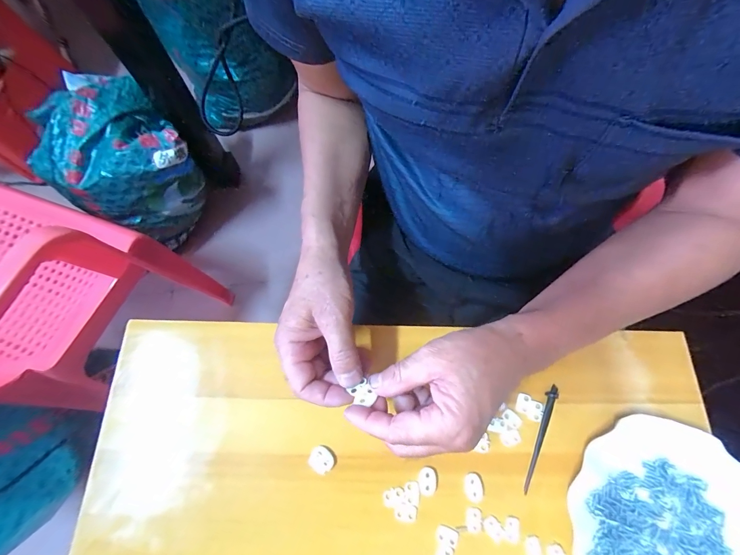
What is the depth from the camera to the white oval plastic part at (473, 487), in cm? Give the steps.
Edge pixels: (474, 472), (474, 503)
Actual size across the line of sight ≈ 2.8 cm
Size in pixels = 503 − 472 = 31 px
Focal length ≈ 320 px
Distance = focal length × actual size / size in pixels = 320 × 2.8 / 31 = 28.9 cm
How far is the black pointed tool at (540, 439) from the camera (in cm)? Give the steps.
Edge pixels: (554, 385), (526, 494)
Actual size across the line of sight ≈ 11.0 cm
Size in pixels = √((554 − 526)² + (494 − 385)²) = 113 px
Distance = focal length × actual size / size in pixels = 320 × 11.0 / 113 = 31.2 cm
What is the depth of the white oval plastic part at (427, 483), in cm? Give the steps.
Edge pixels: (427, 466), (427, 496)
Actual size across the line of sight ≈ 2.8 cm
Size in pixels = 496 − 466 = 30 px
Distance = focal length × actual size / size in pixels = 320 × 2.8 / 30 = 29.9 cm
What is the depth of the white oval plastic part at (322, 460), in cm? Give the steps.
Edge pixels: (311, 449), (332, 469)
Actual size across the line of sight ≈ 2.6 cm
Size in pixels = √((332 − 311)² + (469 − 449)²) = 29 px
Distance = focal length × actual size / size in pixels = 320 × 2.6 / 29 = 28.7 cm
